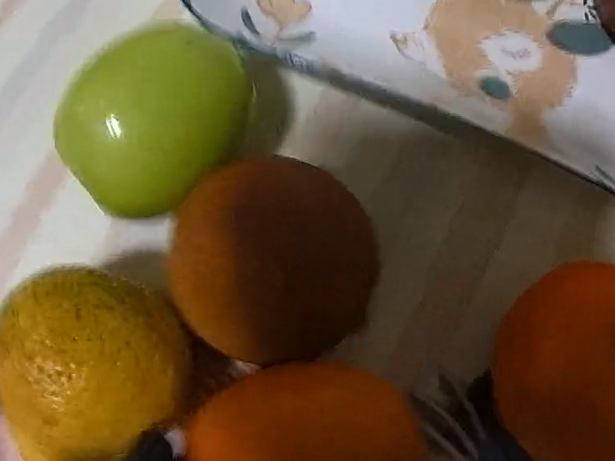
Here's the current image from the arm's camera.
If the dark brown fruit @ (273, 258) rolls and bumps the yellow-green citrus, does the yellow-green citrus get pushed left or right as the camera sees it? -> Left
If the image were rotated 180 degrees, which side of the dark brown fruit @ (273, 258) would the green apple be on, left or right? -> Right
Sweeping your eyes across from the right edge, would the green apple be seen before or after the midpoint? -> After
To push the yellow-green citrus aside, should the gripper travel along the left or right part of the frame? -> Left
